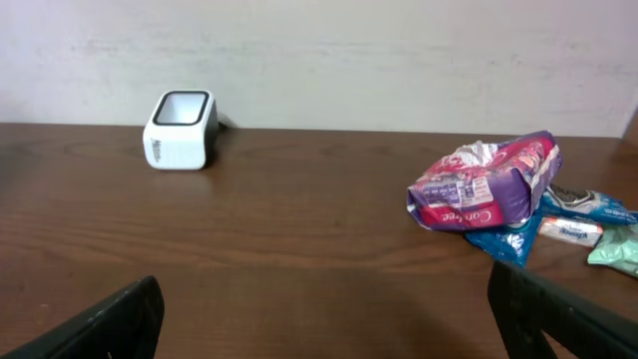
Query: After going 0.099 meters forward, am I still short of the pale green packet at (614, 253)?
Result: Yes
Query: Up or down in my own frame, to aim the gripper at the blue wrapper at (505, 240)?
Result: Down
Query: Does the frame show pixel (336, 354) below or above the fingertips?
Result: Below
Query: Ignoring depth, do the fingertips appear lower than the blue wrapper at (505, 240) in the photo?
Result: Yes
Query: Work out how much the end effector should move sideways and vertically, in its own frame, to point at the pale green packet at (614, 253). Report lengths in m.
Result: Right 0.289 meters, down 0.125 meters
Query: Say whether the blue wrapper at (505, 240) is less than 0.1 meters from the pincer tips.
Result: No
